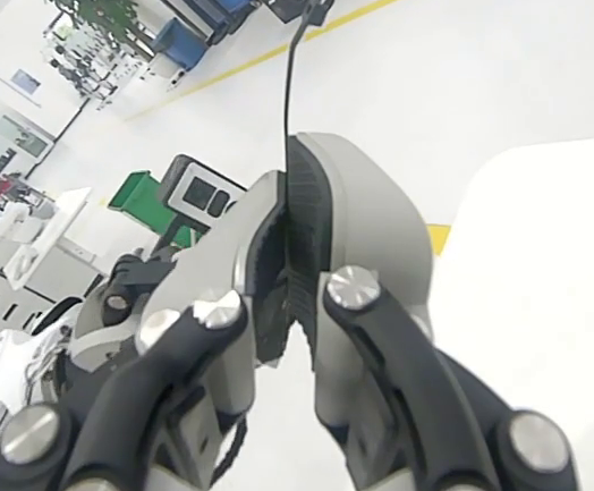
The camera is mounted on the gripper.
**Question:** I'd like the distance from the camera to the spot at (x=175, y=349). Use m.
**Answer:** 0.08

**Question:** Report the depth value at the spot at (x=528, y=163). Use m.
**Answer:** 0.52

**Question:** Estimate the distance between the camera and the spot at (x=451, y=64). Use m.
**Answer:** 1.95

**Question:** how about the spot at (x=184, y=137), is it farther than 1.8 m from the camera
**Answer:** Yes.

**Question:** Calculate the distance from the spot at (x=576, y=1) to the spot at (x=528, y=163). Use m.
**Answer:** 1.51

